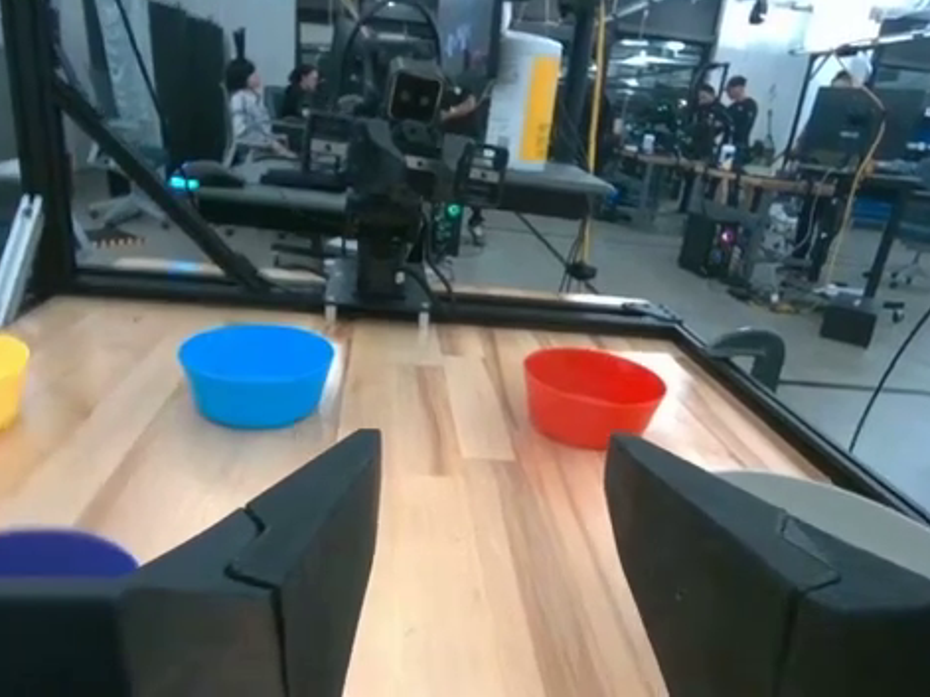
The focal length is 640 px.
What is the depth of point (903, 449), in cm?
266.1
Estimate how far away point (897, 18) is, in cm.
406.2
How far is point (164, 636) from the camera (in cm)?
4.0
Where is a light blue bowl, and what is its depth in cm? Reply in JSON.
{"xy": [257, 364], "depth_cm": 55.4}
